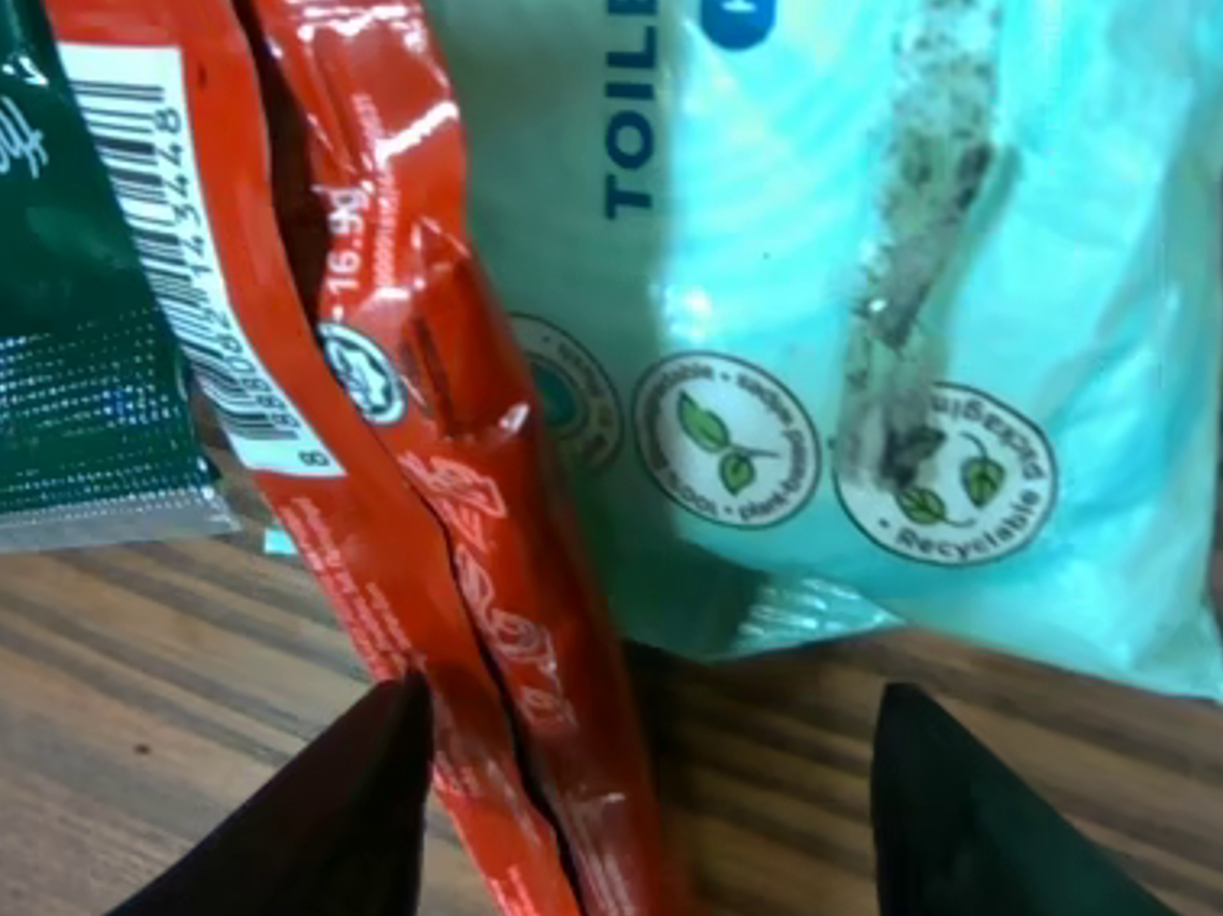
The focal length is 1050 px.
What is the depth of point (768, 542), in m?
0.073
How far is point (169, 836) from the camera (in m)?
0.164
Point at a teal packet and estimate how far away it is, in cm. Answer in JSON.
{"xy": [842, 4], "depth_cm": 5.8}
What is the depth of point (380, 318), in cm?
6.6
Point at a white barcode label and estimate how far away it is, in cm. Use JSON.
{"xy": [124, 79], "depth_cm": 6.7}
